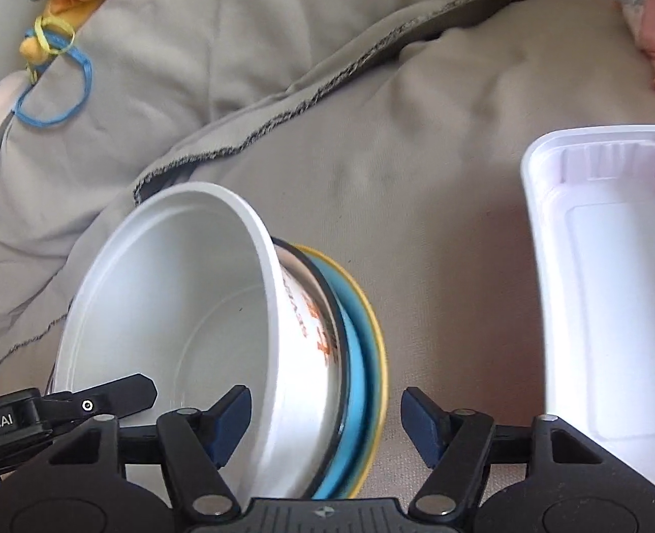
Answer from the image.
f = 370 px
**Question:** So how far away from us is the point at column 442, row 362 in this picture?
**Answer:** It's about 7.1 in away.

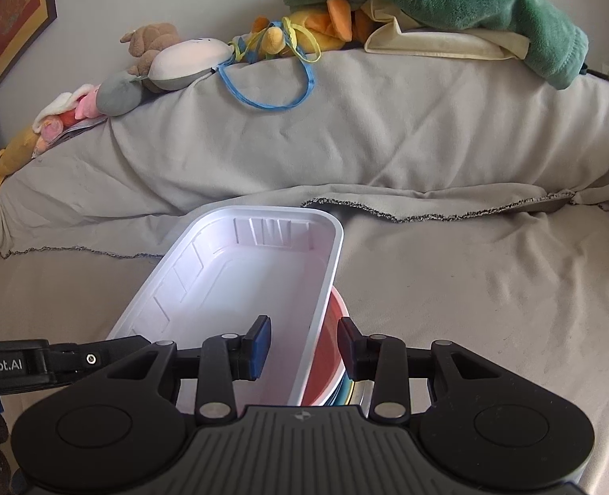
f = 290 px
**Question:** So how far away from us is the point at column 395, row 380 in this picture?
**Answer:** It's about 2.6 in away.

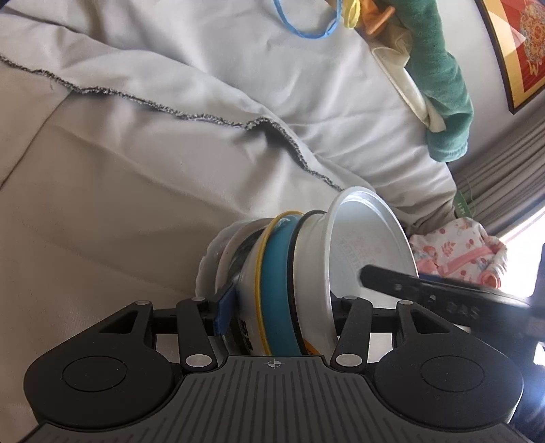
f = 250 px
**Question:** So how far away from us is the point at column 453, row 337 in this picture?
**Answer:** It's about 2.4 in away.

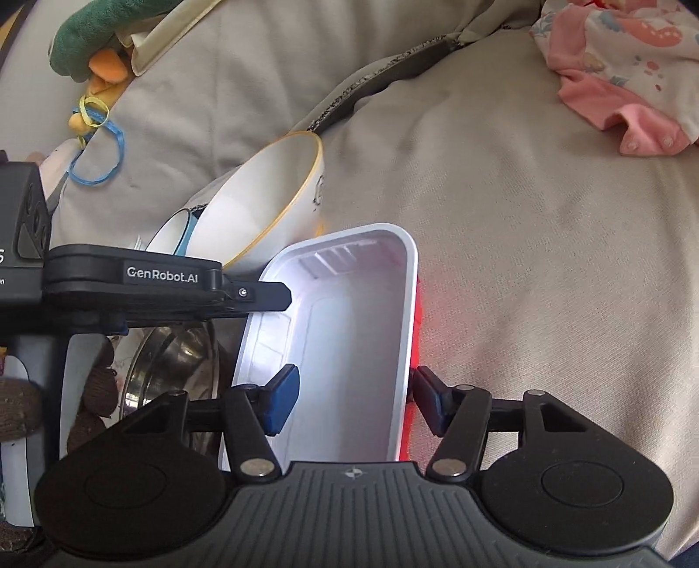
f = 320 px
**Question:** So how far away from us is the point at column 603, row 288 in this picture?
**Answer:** It's about 5.2 in away.

